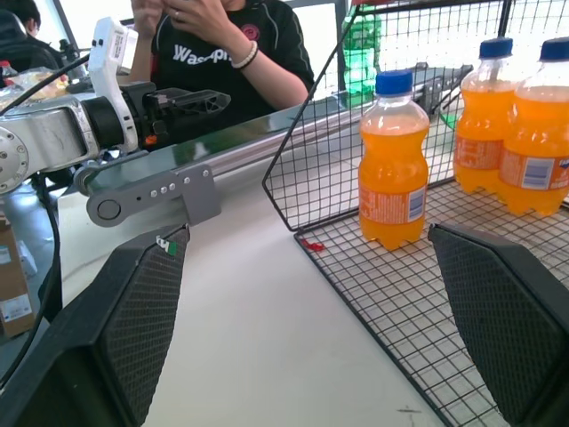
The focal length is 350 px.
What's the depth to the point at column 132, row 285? 6.6 centimetres
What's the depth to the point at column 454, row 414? 20.2 centimetres
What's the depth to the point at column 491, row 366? 7.4 centimetres
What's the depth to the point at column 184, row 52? 83.6 centimetres
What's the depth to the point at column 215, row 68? 84.2 centimetres
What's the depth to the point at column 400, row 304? 27.9 centimetres
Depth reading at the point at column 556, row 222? 33.1 centimetres
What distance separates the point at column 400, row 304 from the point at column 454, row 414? 8.9 centimetres
